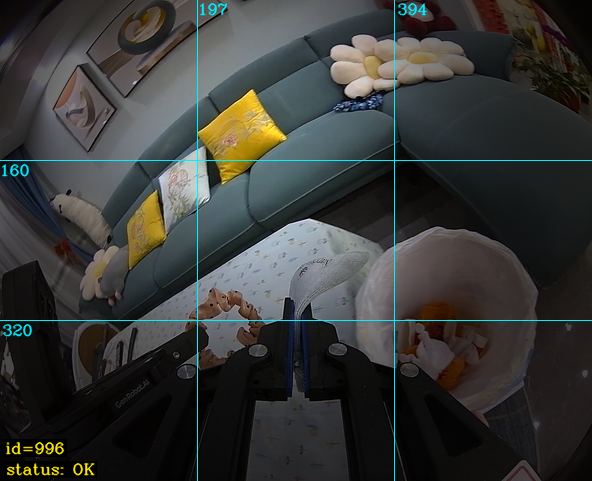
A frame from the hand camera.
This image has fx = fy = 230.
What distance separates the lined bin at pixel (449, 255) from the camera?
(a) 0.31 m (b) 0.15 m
(a)

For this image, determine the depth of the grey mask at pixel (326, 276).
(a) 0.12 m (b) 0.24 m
(a)

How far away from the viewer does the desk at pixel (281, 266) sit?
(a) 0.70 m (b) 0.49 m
(b)

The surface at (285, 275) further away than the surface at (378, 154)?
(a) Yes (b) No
(b)

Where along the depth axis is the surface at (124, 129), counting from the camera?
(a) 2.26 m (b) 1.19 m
(b)

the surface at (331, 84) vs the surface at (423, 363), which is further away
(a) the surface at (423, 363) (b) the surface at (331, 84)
(b)

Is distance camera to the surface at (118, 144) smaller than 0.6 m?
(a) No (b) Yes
(a)

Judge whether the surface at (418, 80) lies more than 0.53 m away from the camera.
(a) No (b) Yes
(b)

